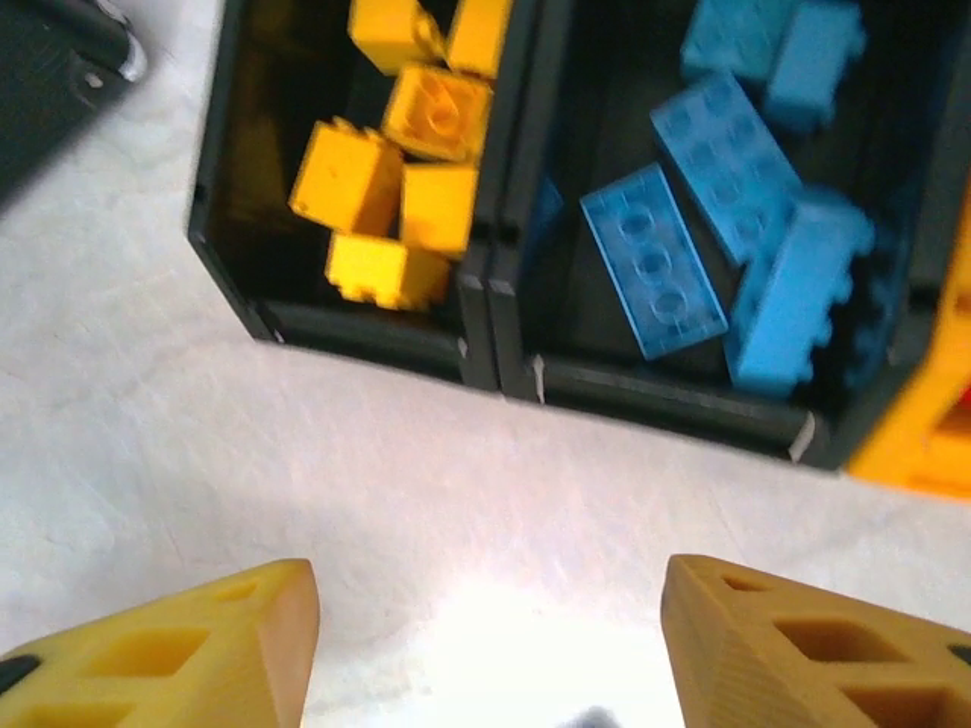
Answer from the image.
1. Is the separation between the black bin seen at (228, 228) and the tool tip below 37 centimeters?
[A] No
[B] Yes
[B] Yes
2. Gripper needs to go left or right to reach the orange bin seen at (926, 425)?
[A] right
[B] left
[A] right
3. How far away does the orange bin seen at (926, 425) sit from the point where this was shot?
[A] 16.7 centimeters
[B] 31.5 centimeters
[A] 16.7 centimeters
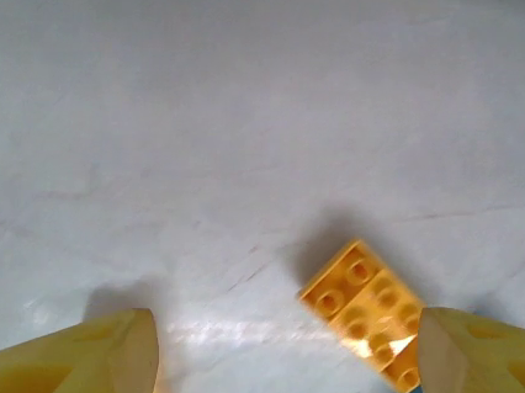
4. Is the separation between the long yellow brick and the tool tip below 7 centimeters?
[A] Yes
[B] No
[B] No
